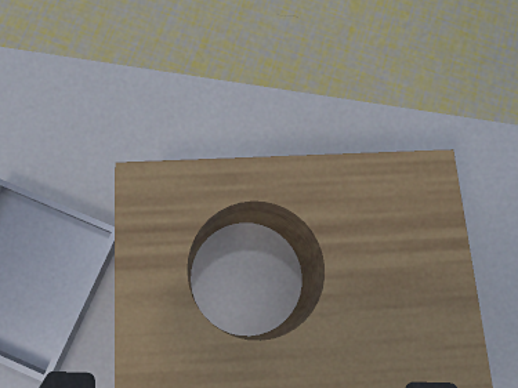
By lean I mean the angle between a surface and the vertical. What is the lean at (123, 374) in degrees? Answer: 89
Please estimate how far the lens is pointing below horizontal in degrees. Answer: 76
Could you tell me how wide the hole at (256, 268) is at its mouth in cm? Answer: 5.4
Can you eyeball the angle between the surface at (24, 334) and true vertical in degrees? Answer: 90
